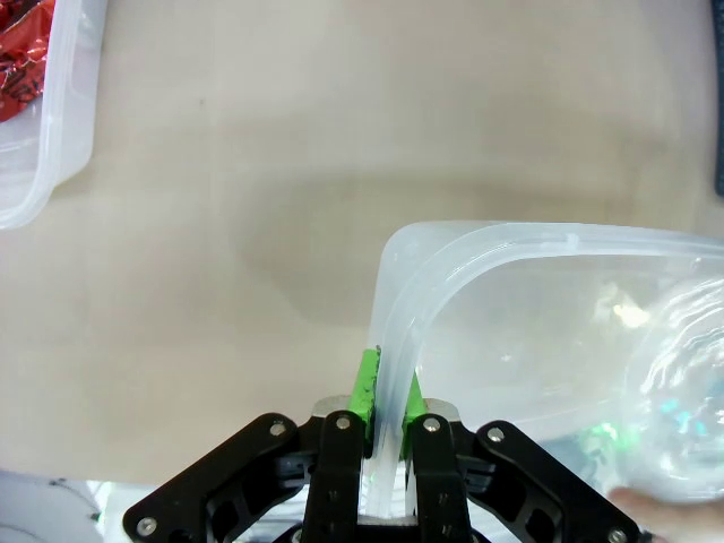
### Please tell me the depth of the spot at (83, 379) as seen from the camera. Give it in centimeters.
That's 28.8 cm.

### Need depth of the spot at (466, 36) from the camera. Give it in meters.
That's 0.264 m.

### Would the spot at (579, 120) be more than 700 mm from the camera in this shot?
No.

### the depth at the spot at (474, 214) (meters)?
0.311 m.

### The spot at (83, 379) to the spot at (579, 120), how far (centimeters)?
I get 48.3 cm.

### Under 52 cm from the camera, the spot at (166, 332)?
Yes.

